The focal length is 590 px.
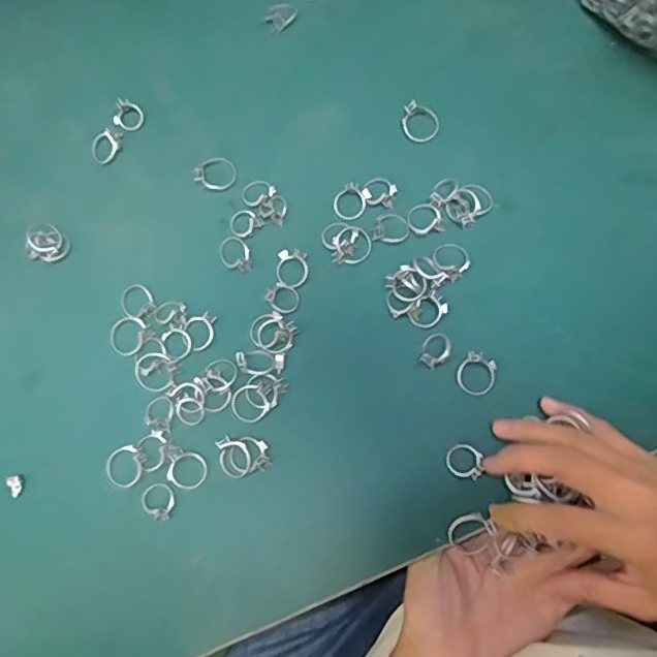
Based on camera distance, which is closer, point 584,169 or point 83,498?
point 83,498

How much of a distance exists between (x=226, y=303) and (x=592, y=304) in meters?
0.224

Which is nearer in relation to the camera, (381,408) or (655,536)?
(655,536)

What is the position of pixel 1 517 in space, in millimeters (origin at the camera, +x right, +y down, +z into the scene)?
(-186, 107, 336)

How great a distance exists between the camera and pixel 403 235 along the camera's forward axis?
1.233 feet

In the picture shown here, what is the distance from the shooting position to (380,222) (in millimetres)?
378

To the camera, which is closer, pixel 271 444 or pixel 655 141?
pixel 271 444

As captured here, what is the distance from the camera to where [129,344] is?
0.361 meters

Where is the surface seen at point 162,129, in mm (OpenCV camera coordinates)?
(-112, -134, 399)

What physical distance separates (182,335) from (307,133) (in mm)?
158

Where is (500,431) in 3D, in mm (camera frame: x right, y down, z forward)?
(98, 59, 337)

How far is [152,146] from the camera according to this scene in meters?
0.397

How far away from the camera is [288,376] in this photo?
13.87 inches

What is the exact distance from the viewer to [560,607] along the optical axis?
0.316 meters

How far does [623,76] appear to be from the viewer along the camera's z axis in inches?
15.94

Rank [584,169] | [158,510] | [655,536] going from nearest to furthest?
[655,536]
[158,510]
[584,169]

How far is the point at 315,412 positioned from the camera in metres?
0.349

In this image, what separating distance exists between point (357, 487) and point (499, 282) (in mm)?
151

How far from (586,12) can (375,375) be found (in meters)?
0.304

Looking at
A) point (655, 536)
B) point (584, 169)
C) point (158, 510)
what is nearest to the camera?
point (655, 536)

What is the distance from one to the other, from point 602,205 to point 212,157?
25.2 cm

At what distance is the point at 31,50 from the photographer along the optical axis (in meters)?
0.415

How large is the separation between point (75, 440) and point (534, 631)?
10.91 inches
